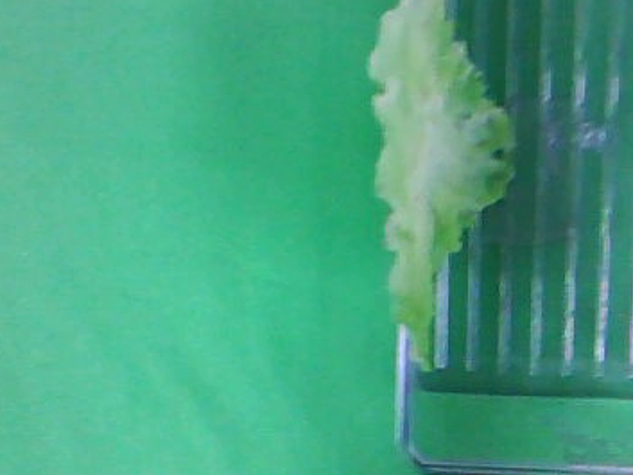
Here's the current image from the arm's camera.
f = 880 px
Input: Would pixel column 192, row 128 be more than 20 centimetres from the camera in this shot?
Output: yes
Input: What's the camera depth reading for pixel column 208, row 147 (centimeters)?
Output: 31 centimetres
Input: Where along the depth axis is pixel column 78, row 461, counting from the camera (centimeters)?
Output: 33 centimetres
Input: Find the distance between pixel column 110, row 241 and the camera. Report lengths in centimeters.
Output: 31 centimetres
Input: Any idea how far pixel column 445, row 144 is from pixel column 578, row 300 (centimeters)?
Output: 7 centimetres
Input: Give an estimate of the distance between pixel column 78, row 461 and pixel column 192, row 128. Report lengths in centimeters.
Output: 13 centimetres
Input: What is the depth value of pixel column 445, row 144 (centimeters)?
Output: 30 centimetres
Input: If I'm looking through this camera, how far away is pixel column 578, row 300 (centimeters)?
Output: 31 centimetres
